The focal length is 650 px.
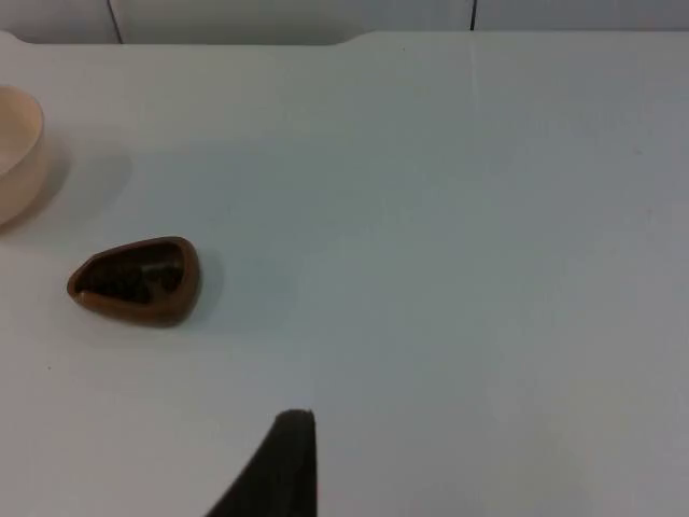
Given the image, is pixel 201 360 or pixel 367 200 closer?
pixel 201 360

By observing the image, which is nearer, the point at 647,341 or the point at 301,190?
the point at 647,341

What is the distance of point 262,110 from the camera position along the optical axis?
2.102 ft

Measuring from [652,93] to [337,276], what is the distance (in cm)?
37.5

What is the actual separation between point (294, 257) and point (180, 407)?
0.15 meters

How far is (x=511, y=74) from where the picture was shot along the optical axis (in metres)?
0.66

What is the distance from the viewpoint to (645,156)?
0.58 m

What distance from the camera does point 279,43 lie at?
748mm

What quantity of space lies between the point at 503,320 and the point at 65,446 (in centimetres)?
30.4

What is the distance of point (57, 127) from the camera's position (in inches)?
24.88

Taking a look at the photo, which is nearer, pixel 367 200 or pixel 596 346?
pixel 596 346

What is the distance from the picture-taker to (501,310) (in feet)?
1.56

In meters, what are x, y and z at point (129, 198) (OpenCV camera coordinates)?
(-0.183, -0.067, 0.566)

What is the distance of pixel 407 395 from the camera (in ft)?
1.42

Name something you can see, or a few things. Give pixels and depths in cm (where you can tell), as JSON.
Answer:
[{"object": "bowl", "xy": [16, 151]}, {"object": "cup", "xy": [137, 280], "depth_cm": 48.3}]

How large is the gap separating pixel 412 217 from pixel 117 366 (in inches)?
10.02

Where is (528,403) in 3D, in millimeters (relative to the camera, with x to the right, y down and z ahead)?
(119, 81, 426)

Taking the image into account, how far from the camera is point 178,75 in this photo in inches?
26.92
